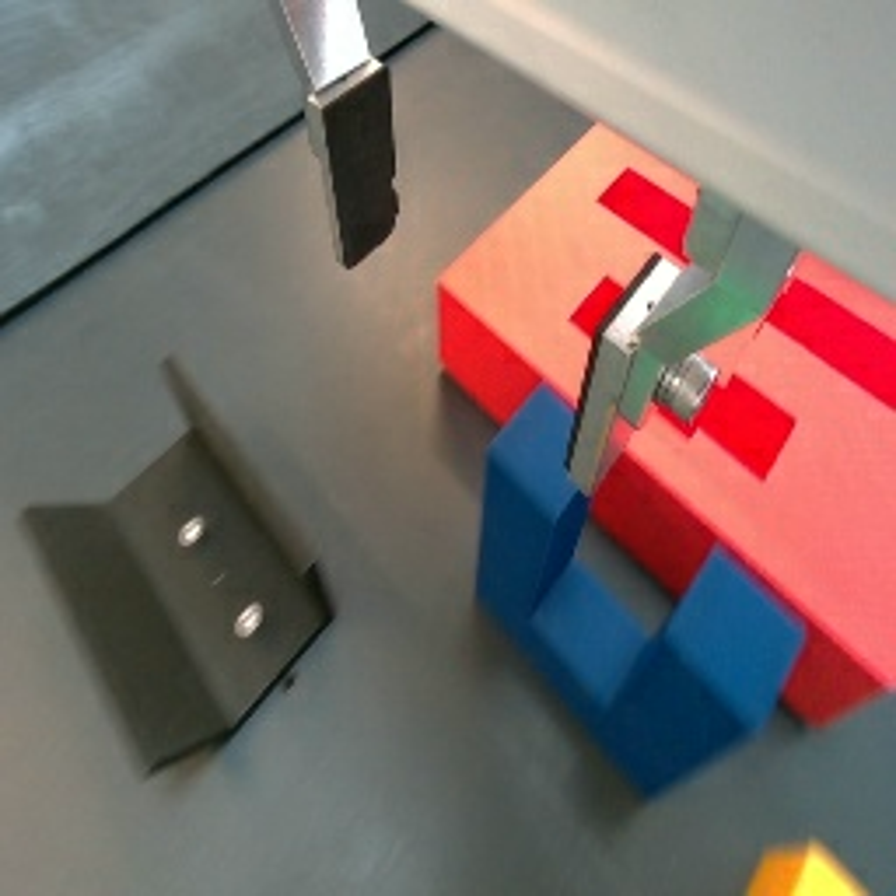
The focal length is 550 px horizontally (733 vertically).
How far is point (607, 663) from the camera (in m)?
0.219
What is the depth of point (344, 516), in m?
0.288
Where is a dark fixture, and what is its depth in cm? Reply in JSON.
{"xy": [183, 579], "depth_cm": 26.7}
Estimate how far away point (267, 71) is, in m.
0.424
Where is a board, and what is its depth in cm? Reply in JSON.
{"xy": [530, 299], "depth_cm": 27.8}
